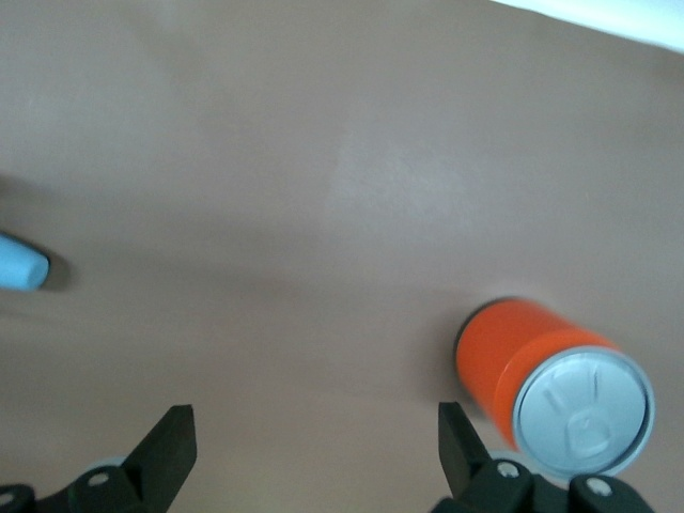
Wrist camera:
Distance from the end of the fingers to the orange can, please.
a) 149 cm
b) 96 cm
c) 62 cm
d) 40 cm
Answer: d)
